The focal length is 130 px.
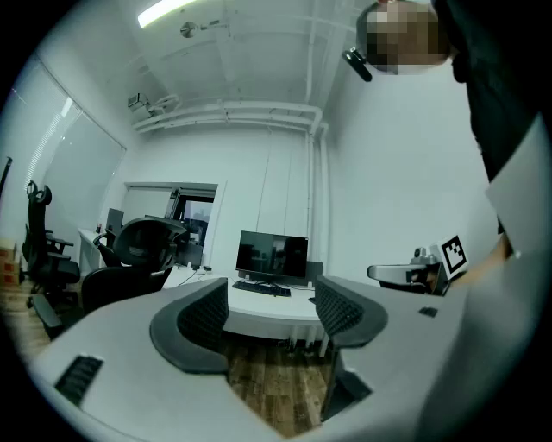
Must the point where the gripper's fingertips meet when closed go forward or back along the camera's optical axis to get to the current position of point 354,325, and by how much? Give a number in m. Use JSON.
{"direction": "back", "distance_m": 0.063}

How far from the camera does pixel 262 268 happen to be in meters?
1.111

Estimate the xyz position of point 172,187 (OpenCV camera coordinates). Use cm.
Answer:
(-155.9, -47.4, 164.7)

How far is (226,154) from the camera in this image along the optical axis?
163.7cm

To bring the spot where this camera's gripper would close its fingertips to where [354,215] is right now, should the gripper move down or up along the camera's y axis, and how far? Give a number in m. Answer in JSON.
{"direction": "up", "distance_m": 0.091}

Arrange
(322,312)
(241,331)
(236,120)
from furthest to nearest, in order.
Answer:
(236,120) → (241,331) → (322,312)

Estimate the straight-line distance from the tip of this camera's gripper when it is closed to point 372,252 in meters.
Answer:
1.179

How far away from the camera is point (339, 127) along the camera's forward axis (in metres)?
1.619

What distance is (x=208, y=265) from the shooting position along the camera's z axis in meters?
1.283

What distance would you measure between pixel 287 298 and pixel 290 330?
29.87 inches

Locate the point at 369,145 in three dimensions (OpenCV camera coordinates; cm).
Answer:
(92.2, -72.5, 102.1)

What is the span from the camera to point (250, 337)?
1.191m

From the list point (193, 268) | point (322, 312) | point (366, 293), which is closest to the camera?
point (366, 293)

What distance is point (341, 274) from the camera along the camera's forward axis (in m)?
1.294

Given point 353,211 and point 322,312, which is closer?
point 322,312

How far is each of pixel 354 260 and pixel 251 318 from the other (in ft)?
3.547

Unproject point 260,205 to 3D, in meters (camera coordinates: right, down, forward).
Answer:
(-0.183, -0.151, 1.483)

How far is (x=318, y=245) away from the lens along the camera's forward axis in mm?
1376

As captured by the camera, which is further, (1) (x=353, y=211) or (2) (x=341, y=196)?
(2) (x=341, y=196)

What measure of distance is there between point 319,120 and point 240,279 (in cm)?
208.3

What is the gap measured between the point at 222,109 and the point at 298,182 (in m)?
1.438

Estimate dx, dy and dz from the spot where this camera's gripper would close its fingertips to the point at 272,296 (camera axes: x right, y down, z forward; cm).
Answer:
(-3.5, 50.3, 74.3)

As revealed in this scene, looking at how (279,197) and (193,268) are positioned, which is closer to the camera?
(193,268)

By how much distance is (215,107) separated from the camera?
1331 millimetres

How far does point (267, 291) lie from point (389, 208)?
3.682 feet

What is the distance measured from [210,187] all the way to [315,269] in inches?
63.82

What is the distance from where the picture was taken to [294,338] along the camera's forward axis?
1.081m
